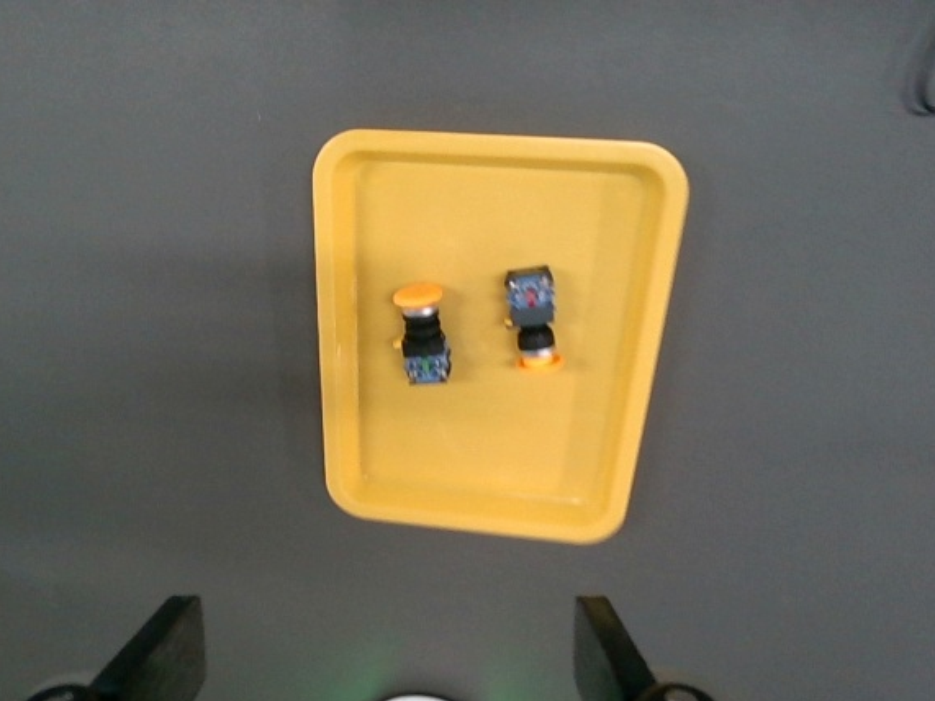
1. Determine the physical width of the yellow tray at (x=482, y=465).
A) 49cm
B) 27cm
B)
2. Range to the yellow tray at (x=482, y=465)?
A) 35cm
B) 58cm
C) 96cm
B)
